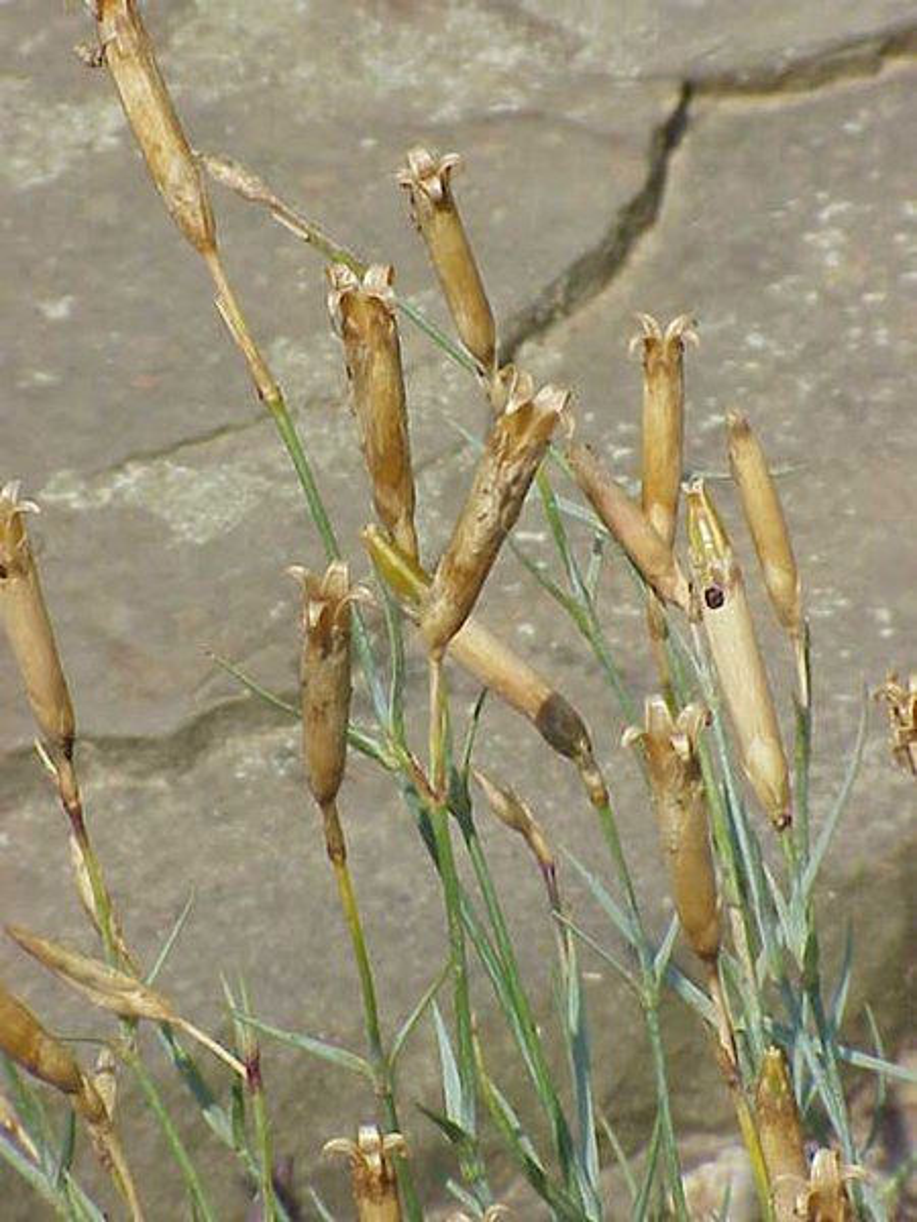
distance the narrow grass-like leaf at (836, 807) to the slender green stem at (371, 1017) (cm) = 6.4
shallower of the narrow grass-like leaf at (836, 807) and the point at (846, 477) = narrow grass-like leaf at (836, 807)
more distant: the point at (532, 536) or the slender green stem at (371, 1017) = point at (532, 536)
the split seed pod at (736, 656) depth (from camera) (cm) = 43.4
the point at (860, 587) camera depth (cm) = 65.8
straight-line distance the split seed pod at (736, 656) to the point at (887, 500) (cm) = 25.1
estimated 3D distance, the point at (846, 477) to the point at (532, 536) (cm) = 5.4
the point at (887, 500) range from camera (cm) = 68.0
